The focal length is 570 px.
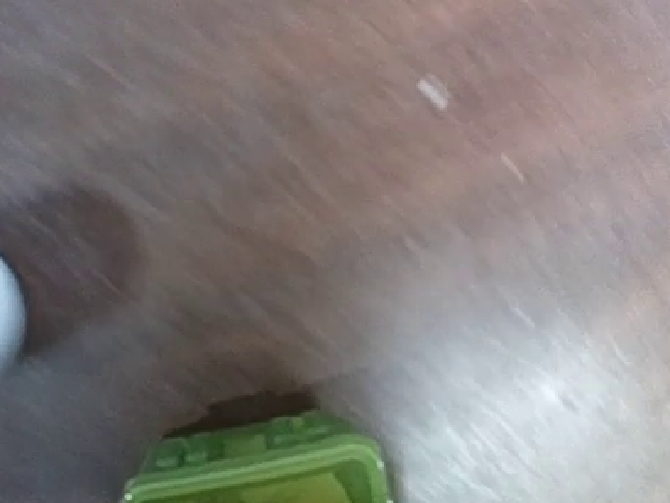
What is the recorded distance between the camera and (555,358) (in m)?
0.107

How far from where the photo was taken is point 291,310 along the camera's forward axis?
3.90 inches

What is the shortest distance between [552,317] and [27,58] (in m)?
0.111

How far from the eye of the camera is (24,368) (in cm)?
9.3

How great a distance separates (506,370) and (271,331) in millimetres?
46

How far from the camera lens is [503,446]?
107mm

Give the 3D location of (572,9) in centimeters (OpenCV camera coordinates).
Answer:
(4.9, -4.9, 10.3)

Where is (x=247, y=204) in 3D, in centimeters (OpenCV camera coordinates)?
(-1.5, -0.8, 9.7)

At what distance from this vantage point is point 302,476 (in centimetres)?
7.5

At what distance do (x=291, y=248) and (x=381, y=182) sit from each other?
0.064 ft

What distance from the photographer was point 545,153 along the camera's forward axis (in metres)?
0.104

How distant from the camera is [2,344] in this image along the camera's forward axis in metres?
0.087

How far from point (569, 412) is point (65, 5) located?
4.98 inches

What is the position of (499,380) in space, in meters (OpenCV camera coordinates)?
(0.032, 0.025, 0.106)

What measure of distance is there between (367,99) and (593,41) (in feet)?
0.166

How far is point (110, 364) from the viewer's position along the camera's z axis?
95 mm

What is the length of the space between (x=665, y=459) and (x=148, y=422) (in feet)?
0.380

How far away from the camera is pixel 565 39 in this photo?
0.103 meters
